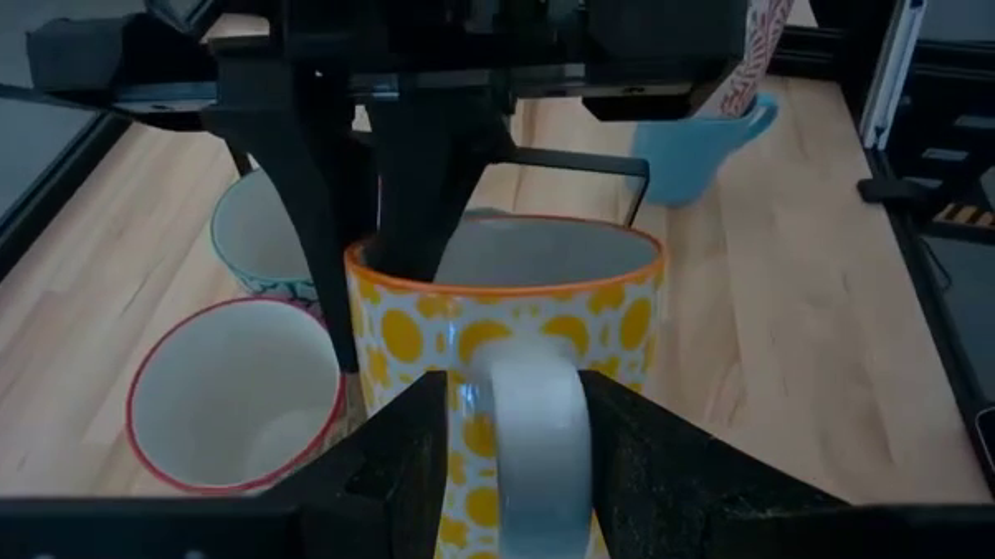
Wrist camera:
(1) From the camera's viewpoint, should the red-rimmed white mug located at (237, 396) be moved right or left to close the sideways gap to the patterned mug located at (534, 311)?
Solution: Right.
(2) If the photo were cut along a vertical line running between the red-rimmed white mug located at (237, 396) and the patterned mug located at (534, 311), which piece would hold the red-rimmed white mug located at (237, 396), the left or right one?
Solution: Left.
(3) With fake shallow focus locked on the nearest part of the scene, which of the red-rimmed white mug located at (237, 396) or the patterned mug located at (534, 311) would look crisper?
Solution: The patterned mug.
